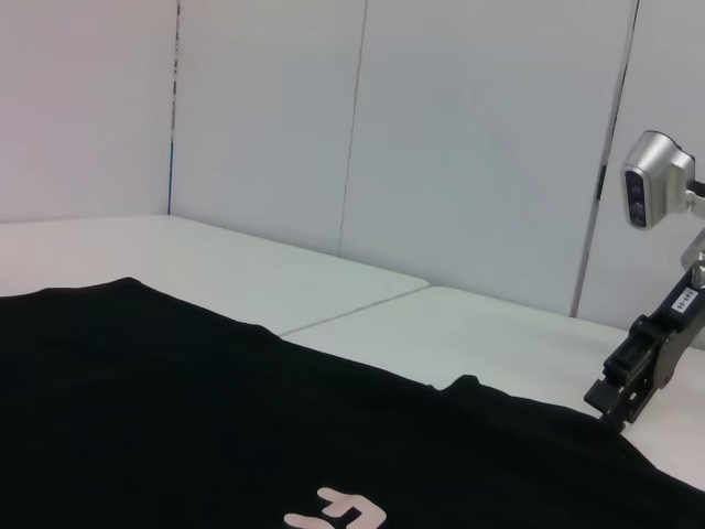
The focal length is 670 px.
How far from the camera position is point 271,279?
0.894 metres

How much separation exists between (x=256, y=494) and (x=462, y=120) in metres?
0.700

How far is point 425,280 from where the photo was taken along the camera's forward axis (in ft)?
3.311

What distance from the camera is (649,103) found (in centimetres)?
83.5

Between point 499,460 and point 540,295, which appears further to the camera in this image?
point 540,295

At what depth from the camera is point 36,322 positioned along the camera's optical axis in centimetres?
62.3

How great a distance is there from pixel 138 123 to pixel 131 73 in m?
0.085

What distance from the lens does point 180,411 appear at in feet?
1.584

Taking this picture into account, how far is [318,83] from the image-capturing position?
1.076 m

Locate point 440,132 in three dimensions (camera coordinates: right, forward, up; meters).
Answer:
(0.139, 0.982, 0.199)

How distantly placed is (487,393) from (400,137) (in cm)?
53.5

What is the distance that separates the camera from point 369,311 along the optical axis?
81.4 centimetres

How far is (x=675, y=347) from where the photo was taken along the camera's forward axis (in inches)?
21.64

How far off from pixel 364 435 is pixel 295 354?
15.3 cm

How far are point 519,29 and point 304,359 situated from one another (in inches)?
22.52

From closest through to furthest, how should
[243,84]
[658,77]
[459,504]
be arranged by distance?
[459,504] < [658,77] < [243,84]

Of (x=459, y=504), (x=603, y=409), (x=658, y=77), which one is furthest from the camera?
(x=658, y=77)

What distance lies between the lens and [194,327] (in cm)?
65.7

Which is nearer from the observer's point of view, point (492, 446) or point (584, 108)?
point (492, 446)

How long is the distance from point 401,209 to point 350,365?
474 mm

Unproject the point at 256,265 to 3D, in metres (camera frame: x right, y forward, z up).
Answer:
(-0.128, 0.965, 0.006)

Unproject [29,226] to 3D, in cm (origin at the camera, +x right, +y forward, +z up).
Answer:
(-47.9, 102.8, 6.4)

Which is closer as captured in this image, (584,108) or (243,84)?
(584,108)
